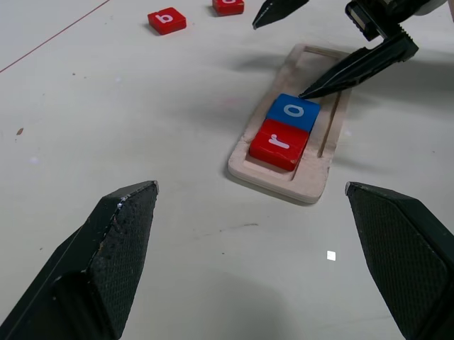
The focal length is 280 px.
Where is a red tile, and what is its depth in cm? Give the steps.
Pixel: (278, 144)
Edge pixels: (256, 135), (301, 152)
Span in the image = √((301 - 256)² + (152 - 135)²) = 48 px
Real span ≈ 3.1 cm
Depth = focal length · real span / span in the image = 280 · 3.1 / 48 = 18.1 cm
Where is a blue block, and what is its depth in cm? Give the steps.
Pixel: (294, 111)
Edge pixels: (272, 104), (315, 118)
Span in the image = √((315 - 272)² + (118 - 104)²) = 45 px
Real span ≈ 3.2 cm
Depth = focal length · real span / span in the image = 280 · 3.2 / 45 = 19.9 cm
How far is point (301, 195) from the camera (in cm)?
16.2
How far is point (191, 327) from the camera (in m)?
0.121
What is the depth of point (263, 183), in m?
0.168
